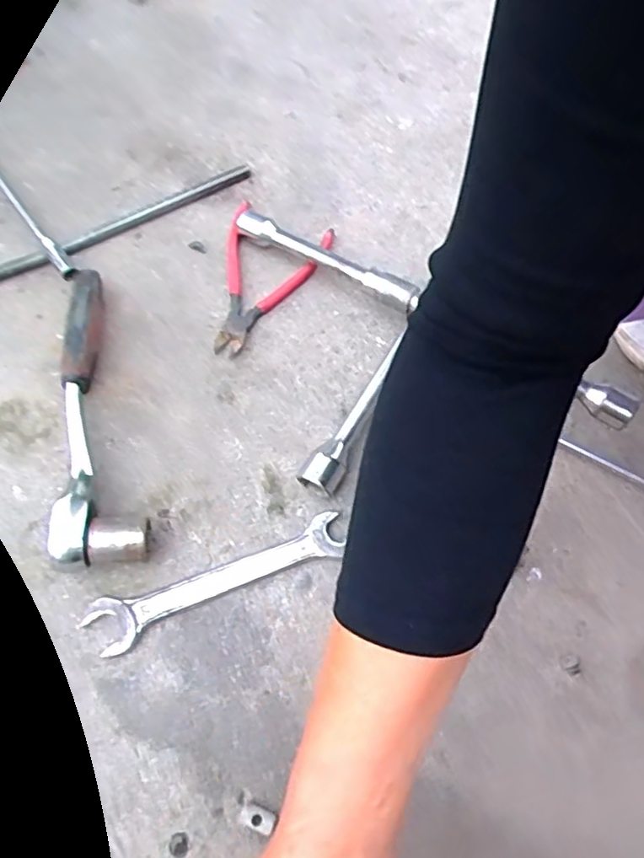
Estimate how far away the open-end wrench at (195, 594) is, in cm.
42.9
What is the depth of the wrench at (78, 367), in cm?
45.8
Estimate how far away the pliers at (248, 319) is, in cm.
51.9
